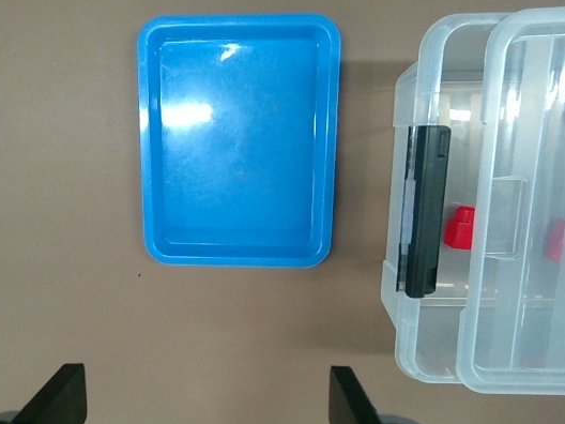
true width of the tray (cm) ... 26.7
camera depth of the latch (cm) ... 41.9
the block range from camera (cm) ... 55.6
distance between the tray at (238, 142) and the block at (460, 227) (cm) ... 32.4
